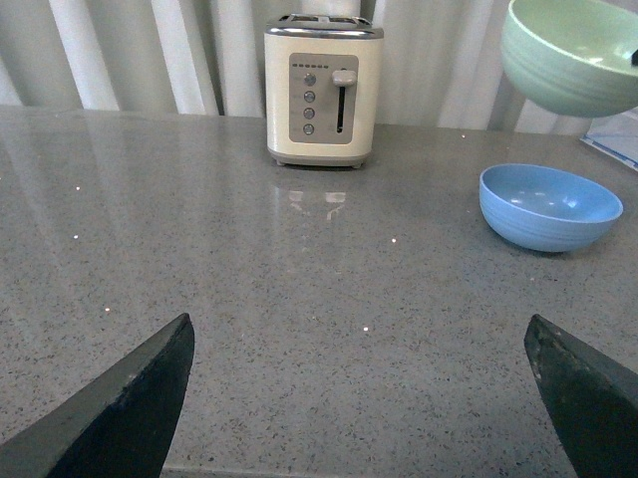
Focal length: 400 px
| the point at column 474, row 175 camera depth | 58.6 centimetres |
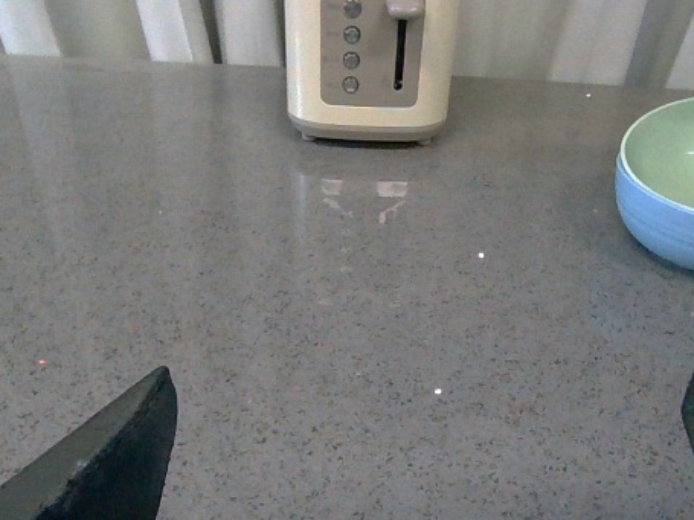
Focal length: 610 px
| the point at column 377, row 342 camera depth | 33.7 centimetres |
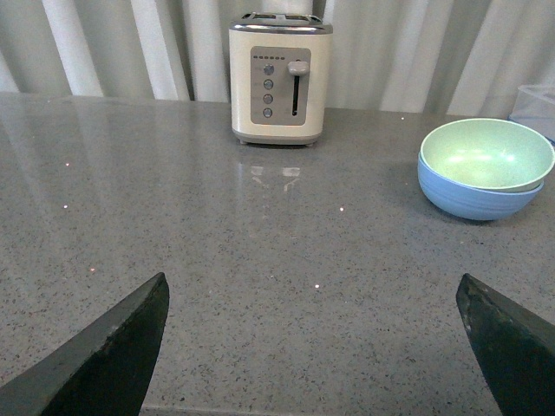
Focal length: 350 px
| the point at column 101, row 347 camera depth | 6.9 centimetres |
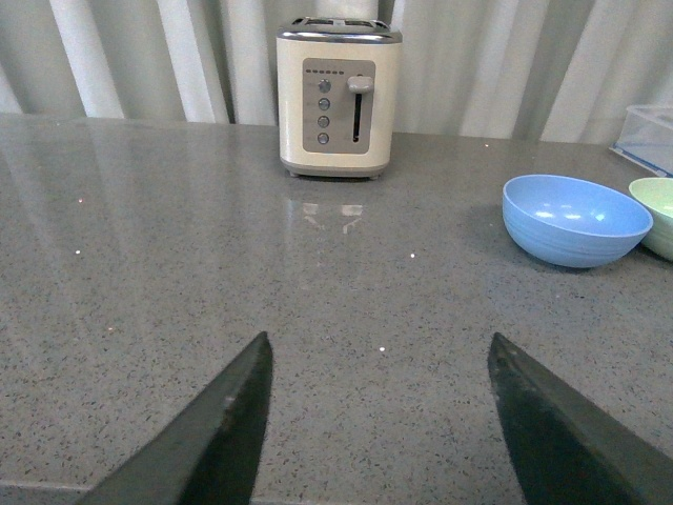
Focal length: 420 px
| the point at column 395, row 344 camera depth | 31.1 centimetres |
